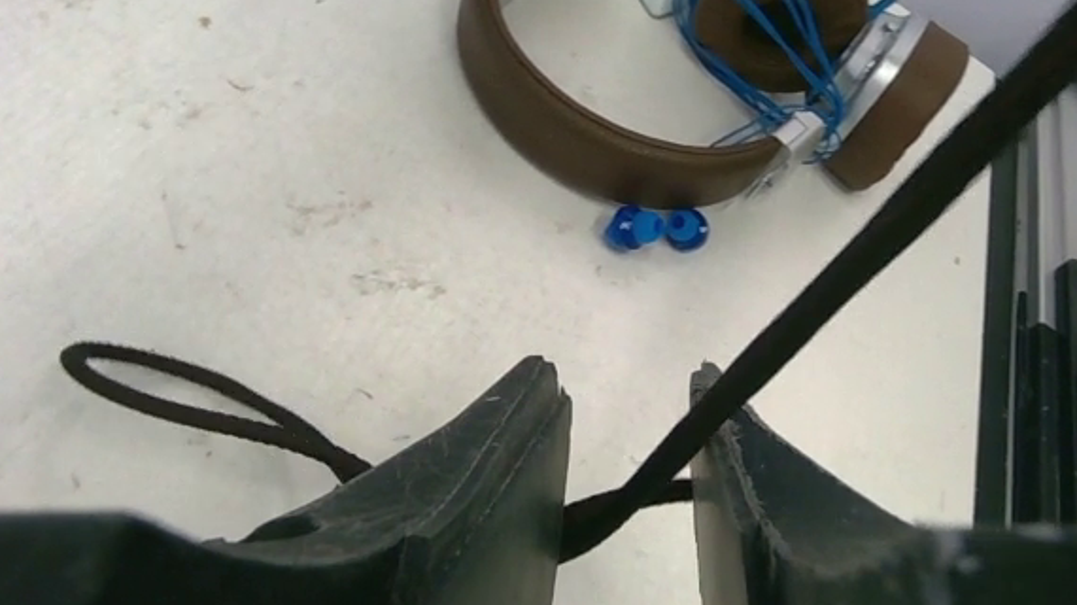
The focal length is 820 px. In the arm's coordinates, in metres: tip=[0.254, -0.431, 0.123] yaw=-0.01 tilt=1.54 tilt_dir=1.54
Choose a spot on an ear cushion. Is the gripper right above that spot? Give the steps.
Ear cushion: pixel (728, 34)
Spot straight below the gripper: (458, 551)
Offset right in the picture ~ 0.079 m
Offset up in the picture ~ 0.238 m
Picture right, in the arm's axes = (cos(yaw), sin(yaw)) = (cos(-0.01), sin(-0.01)) = (1.000, -0.010)
Picture up, in the arm's axes = (-sin(yaw), cos(yaw)) = (0.010, 1.000)
Move = offset right * picture right + offset up * picture up = 0.079 * (1.000, -0.010) + 0.238 * (0.010, 1.000) = (0.081, 0.237) m
New position = tip + move = (0.254, -0.431) + (0.081, 0.237) = (0.335, -0.194) m
Distance to move = sqrt(0.081**2 + 0.237**2) = 0.250 m
Lined up (within 0.02 m)? 0.250 >= 0.02, so no
